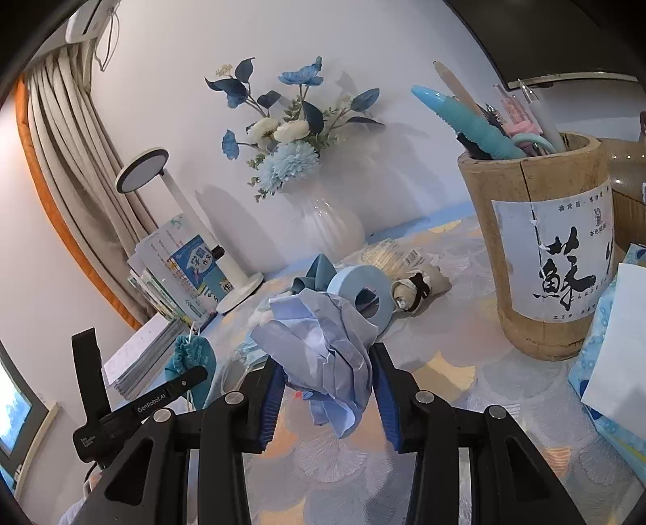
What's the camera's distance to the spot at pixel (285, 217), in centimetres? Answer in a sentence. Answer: From where the picture was taken, the spot at pixel (285, 217) is about 54.3 centimetres away.
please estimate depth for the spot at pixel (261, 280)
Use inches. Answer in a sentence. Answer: The estimated depth of the spot at pixel (261, 280) from the camera is 24.0 inches.
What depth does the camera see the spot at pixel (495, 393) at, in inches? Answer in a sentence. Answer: The spot at pixel (495, 393) is at a depth of 4.5 inches.
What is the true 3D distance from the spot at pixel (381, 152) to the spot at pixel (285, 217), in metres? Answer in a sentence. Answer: Going straight from the spot at pixel (381, 152) to the spot at pixel (285, 217) covers 0.263 metres.
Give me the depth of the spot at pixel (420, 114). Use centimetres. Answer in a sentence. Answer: Looking through the camera, the spot at pixel (420, 114) is about 30.6 centimetres away.
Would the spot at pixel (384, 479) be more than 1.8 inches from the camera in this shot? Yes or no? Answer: yes
